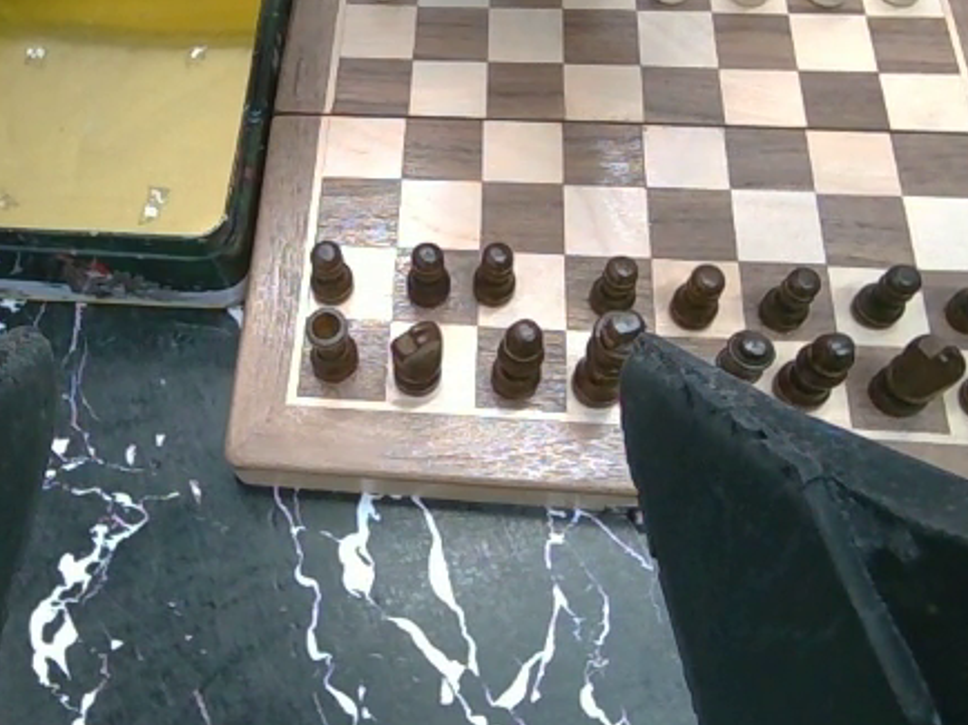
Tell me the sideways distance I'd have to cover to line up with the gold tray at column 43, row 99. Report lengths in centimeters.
left 13.6 cm
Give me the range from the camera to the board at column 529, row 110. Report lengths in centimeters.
roughly 38.2 cm
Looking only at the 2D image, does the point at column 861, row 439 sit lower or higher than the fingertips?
lower
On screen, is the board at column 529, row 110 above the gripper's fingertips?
yes
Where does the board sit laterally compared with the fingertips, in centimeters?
right 7.3 cm
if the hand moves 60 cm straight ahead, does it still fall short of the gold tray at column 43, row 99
no
